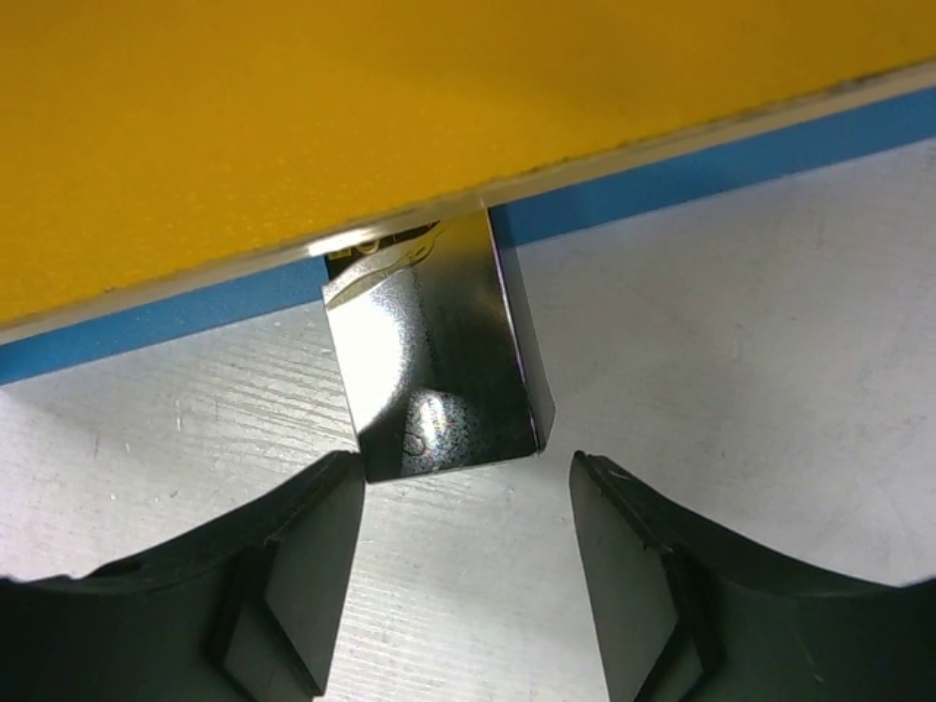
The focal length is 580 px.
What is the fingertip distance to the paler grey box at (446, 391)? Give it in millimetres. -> approximately 15 mm
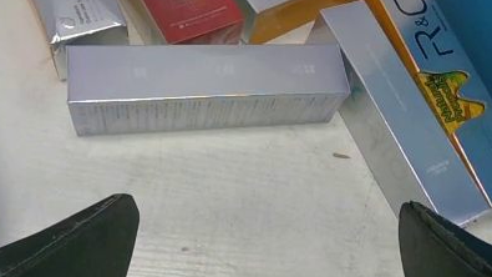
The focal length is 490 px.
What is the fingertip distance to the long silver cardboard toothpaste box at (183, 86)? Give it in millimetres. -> approximately 154 mm
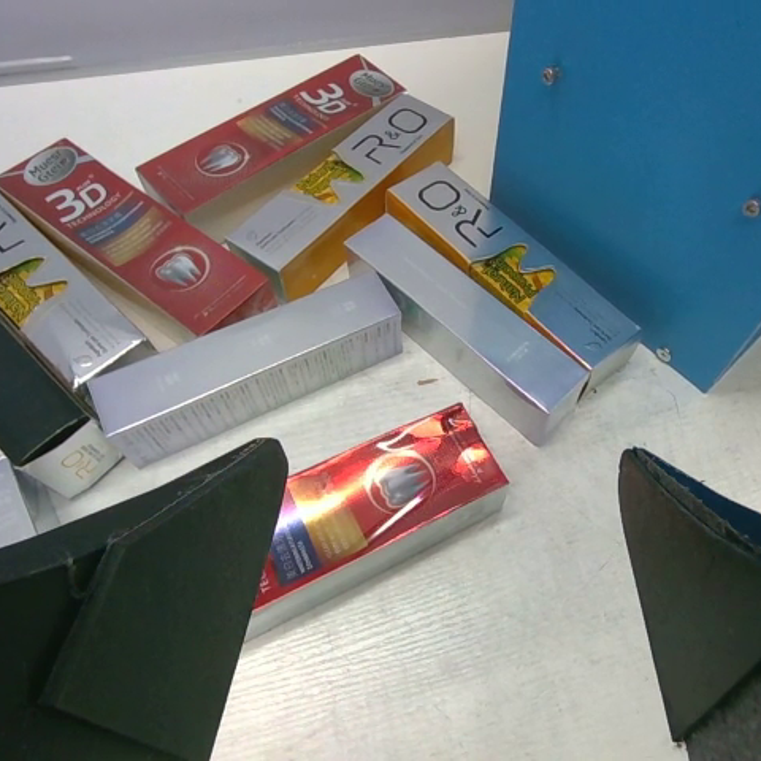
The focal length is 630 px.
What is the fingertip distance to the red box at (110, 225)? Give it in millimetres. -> approximately 344 mm
